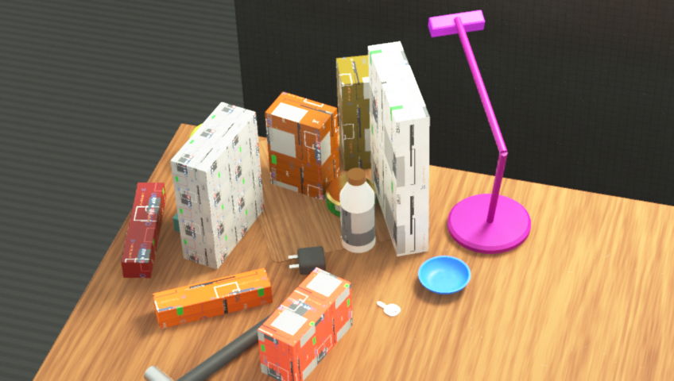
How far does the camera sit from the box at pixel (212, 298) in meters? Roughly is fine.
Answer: Roughly 2.5 m from the viewpoint.
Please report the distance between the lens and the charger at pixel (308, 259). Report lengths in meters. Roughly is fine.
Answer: That's 2.6 m.
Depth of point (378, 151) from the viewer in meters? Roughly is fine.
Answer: I'd estimate 2.6 m.
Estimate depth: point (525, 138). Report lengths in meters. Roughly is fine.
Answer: Close to 3.1 m.
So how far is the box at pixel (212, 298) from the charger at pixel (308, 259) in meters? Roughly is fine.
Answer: My estimate is 0.2 m.
